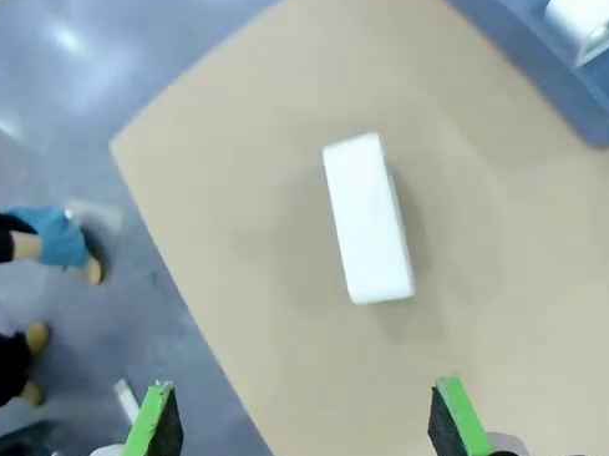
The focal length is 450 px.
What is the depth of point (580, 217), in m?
0.35
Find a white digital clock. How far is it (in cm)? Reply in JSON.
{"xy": [366, 219], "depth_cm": 34.4}
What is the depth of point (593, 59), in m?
0.35
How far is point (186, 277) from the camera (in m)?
0.47
